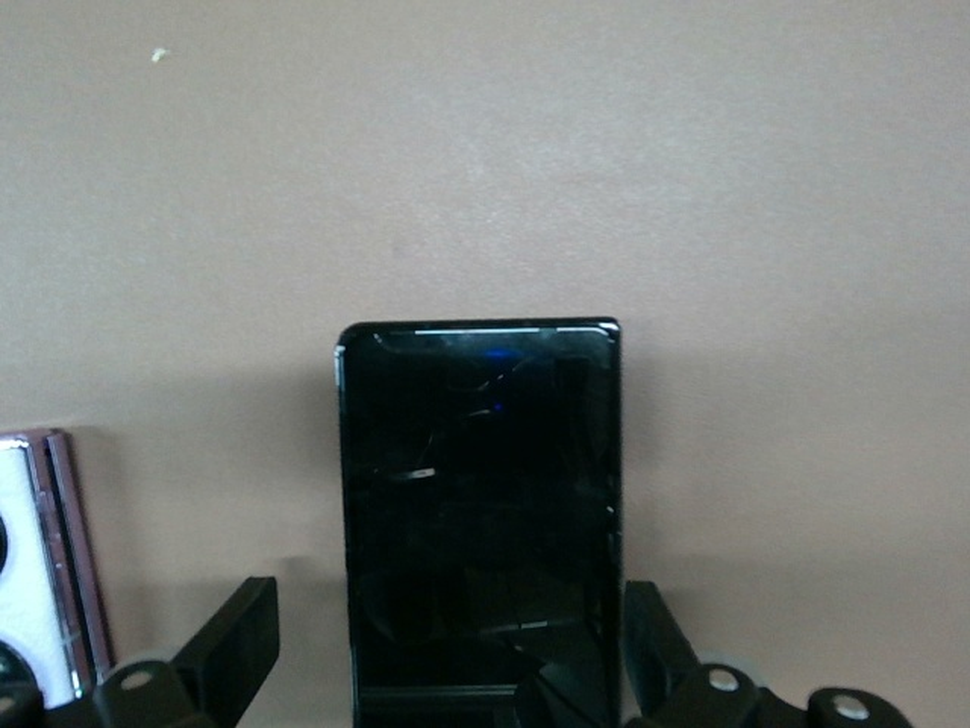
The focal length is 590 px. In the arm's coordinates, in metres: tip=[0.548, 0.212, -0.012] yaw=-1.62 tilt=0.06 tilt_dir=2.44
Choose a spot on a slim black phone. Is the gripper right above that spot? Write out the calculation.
Slim black phone: pixel (479, 425)
Spot straight below the gripper: (452, 592)
Gap right in the picture ≈ 0.010 m
Gap up in the picture ≈ 0.051 m
Picture right, in the arm's axes = (cos(yaw), sin(yaw)) = (cos(-1.62), sin(-1.62)) = (-0.049, -0.999)
Picture up, in the arm's axes = (-sin(yaw), cos(yaw)) = (0.999, -0.049)
Move = gap right × picture right + gap up × picture up = 0.010 × (-0.049, -0.999) + 0.051 × (0.999, -0.049) = (0.050, -0.012) m
Goal = tip + move = (0.548, 0.212) + (0.050, -0.012) = (0.598, 0.200) m
Distance to move = √(0.050² + (-0.012)²) = 0.051 m
Lined up (within 0.02 m)? 0.051 ≥ 0.02, so no
